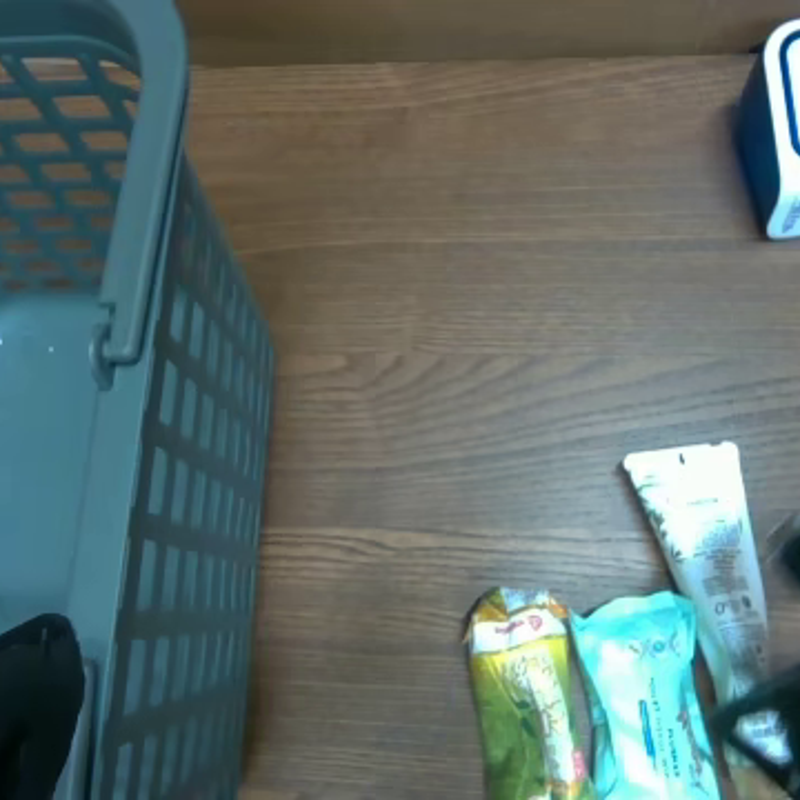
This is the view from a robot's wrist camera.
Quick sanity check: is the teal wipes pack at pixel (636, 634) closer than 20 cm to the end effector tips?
no
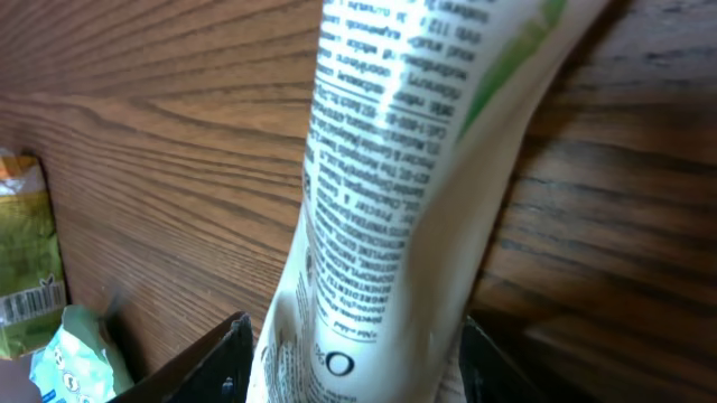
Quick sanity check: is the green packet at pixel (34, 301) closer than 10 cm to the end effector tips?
no
